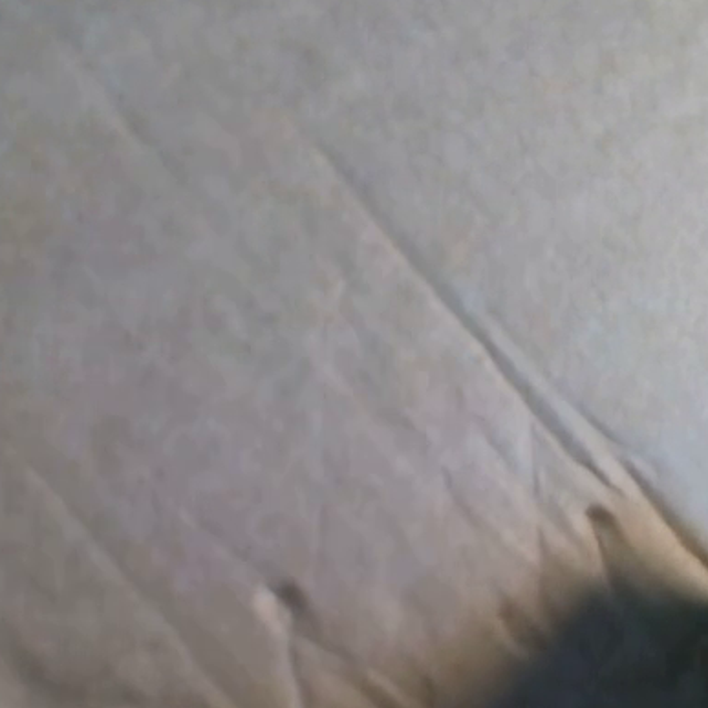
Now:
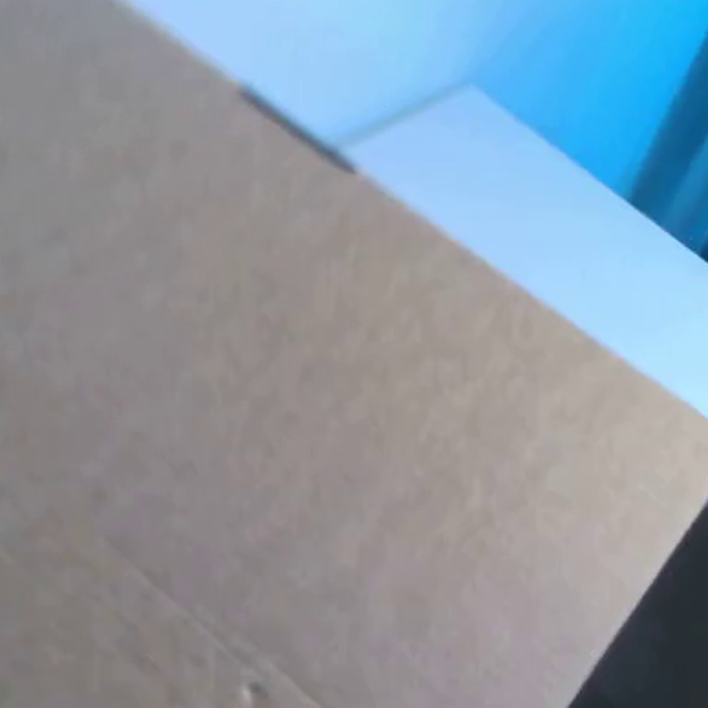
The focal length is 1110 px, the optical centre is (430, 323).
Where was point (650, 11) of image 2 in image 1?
out of view
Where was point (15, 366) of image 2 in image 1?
out of view
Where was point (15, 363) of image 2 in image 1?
out of view
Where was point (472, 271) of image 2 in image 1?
out of view
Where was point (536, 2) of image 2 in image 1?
out of view
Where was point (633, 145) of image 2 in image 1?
out of view
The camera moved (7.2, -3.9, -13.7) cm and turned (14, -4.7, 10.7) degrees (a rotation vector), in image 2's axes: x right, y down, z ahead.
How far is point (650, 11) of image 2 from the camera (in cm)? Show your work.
Match in image 1: out of view, so can't triangulate
Estimated depth ≈ 96.7 cm
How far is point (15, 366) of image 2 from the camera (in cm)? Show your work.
Match in image 1: out of view, so can't triangulate
Estimated depth ≈ 26.4 cm
